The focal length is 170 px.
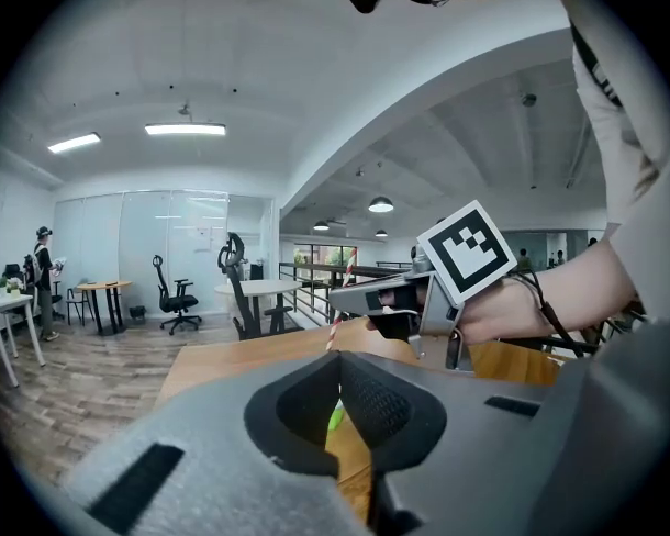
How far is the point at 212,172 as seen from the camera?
101.88 inches

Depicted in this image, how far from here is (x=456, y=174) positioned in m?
3.80

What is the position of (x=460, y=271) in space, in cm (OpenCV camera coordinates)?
(9.8, 0.3, 11.1)

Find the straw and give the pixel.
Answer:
[333, 331]

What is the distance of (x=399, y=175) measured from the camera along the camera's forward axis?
170.18 inches

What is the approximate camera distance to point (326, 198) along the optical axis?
5956mm

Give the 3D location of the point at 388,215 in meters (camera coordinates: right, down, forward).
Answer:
(2.404, -2.377, 7.133)

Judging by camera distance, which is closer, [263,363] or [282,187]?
[263,363]

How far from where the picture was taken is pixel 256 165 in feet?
9.84

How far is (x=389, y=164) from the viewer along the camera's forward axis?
3820 millimetres

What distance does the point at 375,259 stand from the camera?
7.44 metres

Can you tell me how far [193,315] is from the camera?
90.87 inches

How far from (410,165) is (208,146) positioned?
4740 mm

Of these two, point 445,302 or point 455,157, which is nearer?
point 445,302

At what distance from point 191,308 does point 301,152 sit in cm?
343.0

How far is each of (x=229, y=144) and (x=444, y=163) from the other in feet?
16.74

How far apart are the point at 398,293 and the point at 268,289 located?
1.68 m

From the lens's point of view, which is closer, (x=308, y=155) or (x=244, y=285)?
(x=244, y=285)

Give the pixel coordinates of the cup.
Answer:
(334, 416)
